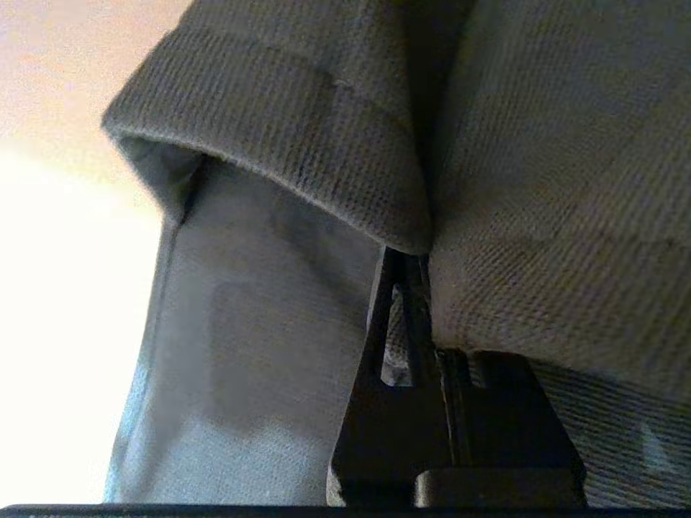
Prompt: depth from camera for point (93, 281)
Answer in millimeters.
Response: 249 millimeters

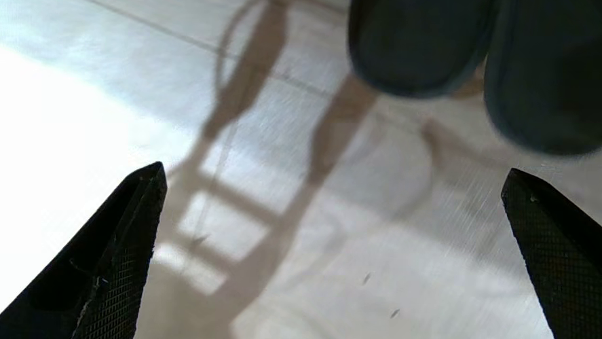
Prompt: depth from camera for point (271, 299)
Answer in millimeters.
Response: 389 millimeters

